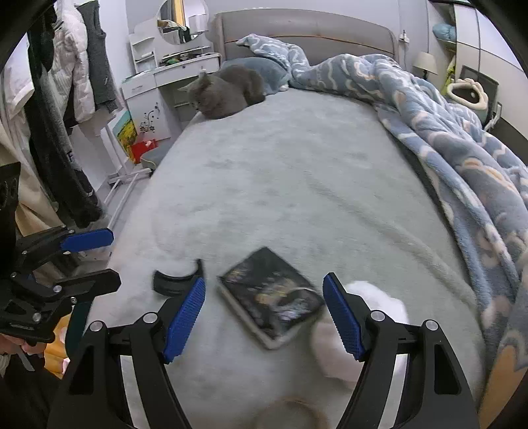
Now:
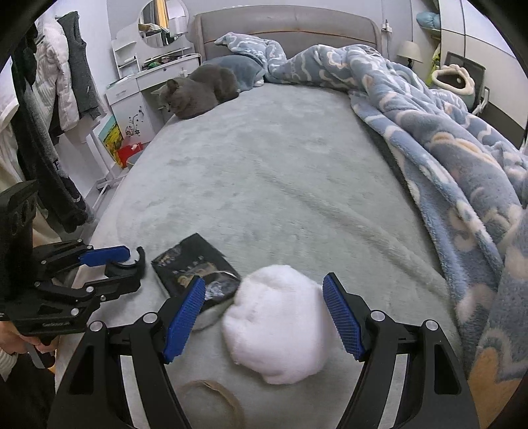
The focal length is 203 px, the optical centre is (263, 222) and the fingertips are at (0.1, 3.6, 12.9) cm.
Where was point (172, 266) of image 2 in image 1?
[245, 282]
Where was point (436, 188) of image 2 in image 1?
[468, 211]
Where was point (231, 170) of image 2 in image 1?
[281, 178]
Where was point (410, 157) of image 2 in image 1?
[445, 179]
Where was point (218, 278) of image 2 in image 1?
[302, 295]
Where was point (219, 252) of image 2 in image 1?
[293, 268]
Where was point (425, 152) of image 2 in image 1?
[458, 176]
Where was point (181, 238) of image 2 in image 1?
[244, 251]
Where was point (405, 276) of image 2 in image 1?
[444, 288]
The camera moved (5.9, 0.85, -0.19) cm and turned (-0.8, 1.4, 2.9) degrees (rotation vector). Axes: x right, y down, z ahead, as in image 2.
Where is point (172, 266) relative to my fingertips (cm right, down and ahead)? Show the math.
In image 1: (245, 282)
Lens distortion: too large to triangulate
Depth ≈ 15.1 cm
Right of the camera ≈ -7.4 cm
Down from the camera ≈ 3.6 cm
From the fingertips = (right, down, depth) − fingertips = (-7.4, 3.6, 15.1) − (0.1, 3.6, 12.9) = (-7.5, 0.0, 2.2) cm
Would closing now pinch that exact spot? no
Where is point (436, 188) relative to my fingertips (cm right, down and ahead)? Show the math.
In image 1: (468, 211)
Lens distortion: too large to triangulate
Depth ≈ 16.3 cm
Right of the camera ≈ 19.4 cm
Down from the camera ≈ -3.8 cm
From the fingertips = (right, down, depth) − fingertips = (19.4, -3.8, 16.3) − (0.1, 3.6, 12.9) = (19.3, -7.4, 3.4) cm
Would closing now pinch that exact spot? no
